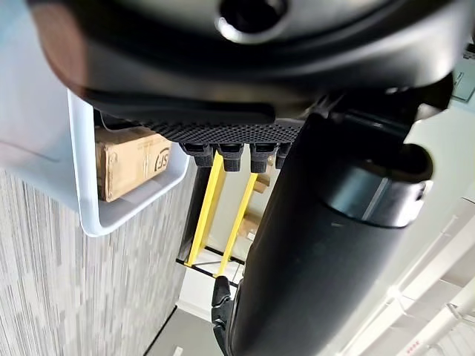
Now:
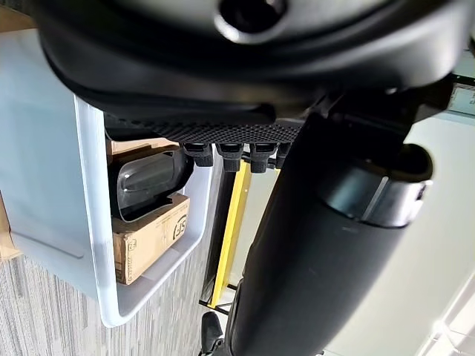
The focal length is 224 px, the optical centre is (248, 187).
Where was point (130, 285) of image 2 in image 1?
[111, 203]
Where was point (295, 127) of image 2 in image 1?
on the gripper
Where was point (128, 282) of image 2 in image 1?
[108, 200]
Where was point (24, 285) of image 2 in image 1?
out of view
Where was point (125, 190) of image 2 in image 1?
hidden
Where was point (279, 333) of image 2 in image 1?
on the gripper
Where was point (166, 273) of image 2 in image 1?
[147, 199]
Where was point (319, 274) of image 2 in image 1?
on the gripper
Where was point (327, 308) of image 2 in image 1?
on the gripper
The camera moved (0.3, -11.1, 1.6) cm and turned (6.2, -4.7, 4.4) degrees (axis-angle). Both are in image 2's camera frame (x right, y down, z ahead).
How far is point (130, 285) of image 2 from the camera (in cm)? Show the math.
In image 1: (111, 203)
Lens distortion: small
Corrected for the turn = (111, 203) rotated by (-6.2, 4.7, -4.4) degrees = (136, 236)
Parallax in y = 236 - 285 = -49 px
Pixels from centre = 236 - 187 = 49 px
Depth = (focal length × move down - pixels from centre × move ahead) / parallax = (224 × (-11.1) - 49 × 1.6) / (-49) = (-2486.4 - 78.4) / (-49) = -2564.8 / (-49) = 52.3 cm
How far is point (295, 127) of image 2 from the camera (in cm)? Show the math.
In image 1: it moves with the camera, so can't triangulate
Depth ≈ 8.0 cm
